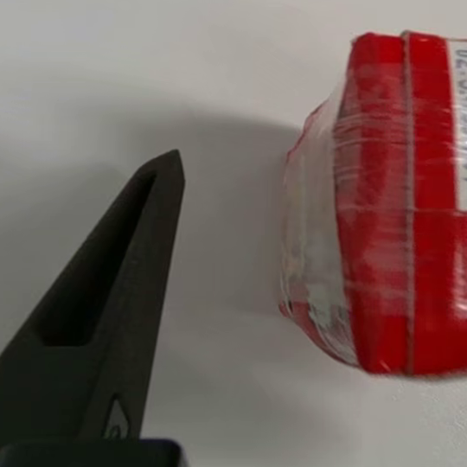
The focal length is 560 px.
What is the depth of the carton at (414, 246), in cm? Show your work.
Real span ≈ 5.5 cm
Edges: (407, 376), (426, 34)
Apparent span = √((426 - 407)² + (376 - 34)²) = 343 px
Distance = focal length × real span / apparent span = 560 × 5.5 / 343 = 9.0 cm
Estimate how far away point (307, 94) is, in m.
0.171
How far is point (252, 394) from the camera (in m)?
0.157
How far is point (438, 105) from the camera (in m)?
0.090
